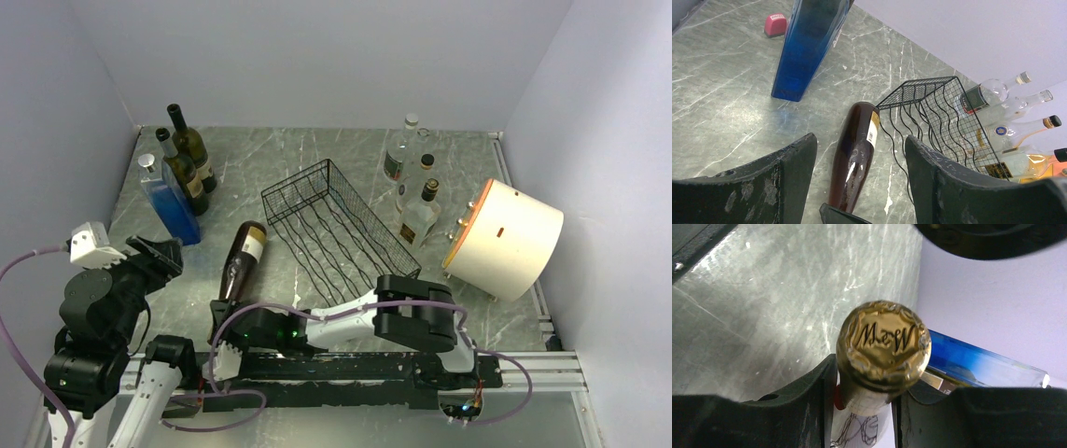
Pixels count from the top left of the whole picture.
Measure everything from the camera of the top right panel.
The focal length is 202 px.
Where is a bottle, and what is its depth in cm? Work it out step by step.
Location: (856, 154)
Endpoints: (836, 151), (871, 162)
Apparent span = √((871 − 836)² + (162 − 151)²) = 37 px
Real span ≈ 6.8 cm
Distance = focal length × real span ÷ apparent span = 202 × 6.8 ÷ 37 = 37.1 cm
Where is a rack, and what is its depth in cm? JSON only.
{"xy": [933, 105], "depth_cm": 67.4}
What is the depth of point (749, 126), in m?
0.372
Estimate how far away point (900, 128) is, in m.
0.560
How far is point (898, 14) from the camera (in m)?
0.684
